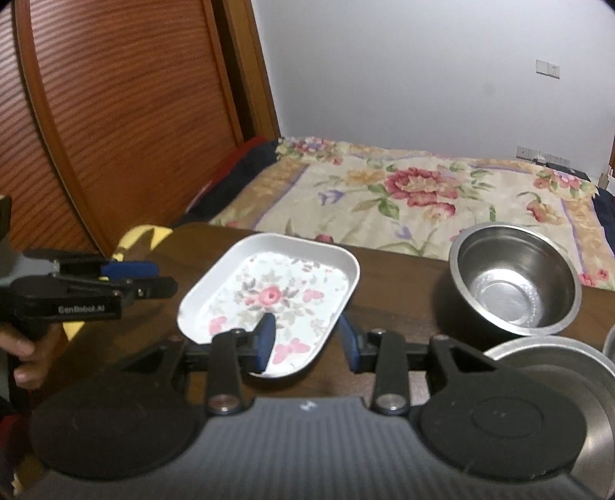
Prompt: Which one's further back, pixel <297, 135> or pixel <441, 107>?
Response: Farther: pixel <297, 135>

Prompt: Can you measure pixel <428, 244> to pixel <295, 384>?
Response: I get 58.3 centimetres.

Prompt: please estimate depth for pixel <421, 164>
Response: It's roughly 103.5 centimetres from the lens.

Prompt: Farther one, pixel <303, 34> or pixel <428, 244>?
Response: I think pixel <303, 34>.

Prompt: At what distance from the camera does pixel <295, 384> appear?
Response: I'd say 20.3 centimetres.

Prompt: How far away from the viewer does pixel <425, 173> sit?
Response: Close to 97.4 centimetres.

